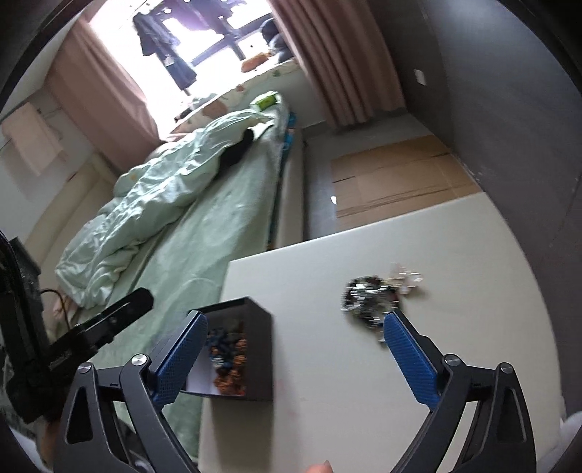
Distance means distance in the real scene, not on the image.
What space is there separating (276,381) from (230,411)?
0.077 m

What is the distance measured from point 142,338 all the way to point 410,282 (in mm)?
497

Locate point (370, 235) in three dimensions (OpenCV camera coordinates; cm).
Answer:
(10.2, -1.9, 28.6)

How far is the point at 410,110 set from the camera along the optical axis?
3.888 feet

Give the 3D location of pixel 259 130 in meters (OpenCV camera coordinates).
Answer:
(-0.140, -0.478, 0.794)

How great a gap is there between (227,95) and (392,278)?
66.43 inches

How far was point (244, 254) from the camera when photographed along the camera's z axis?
443mm

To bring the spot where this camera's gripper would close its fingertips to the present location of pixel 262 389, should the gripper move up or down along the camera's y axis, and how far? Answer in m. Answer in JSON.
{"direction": "down", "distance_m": 0.107}

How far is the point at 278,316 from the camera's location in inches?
10.87

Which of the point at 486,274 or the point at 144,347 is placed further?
the point at 144,347

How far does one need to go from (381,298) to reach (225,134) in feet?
2.319

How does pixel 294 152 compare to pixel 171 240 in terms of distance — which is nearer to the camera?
pixel 171 240

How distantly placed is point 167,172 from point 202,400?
1086mm

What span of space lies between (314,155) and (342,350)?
54.23 inches

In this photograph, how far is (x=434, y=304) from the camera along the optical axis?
0.645ft

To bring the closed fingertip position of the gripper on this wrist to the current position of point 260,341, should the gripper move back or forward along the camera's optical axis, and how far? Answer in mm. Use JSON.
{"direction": "forward", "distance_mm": 101}

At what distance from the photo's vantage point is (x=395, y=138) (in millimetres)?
1123

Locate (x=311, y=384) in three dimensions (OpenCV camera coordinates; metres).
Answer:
(0.018, 0.141, 0.206)

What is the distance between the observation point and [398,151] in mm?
1043

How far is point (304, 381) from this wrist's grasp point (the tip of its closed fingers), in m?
0.132

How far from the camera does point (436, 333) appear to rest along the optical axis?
17.8cm

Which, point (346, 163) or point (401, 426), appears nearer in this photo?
point (401, 426)

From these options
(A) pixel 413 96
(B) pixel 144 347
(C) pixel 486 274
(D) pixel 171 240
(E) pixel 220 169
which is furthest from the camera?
(A) pixel 413 96

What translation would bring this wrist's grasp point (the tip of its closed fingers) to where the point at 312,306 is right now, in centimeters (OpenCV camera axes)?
(2.1, 3.1, 13.5)

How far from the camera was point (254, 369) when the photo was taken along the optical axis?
0.656 ft

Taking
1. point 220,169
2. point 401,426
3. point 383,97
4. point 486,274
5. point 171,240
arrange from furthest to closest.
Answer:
point 383,97 > point 220,169 > point 171,240 > point 486,274 > point 401,426

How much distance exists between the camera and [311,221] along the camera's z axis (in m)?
1.016
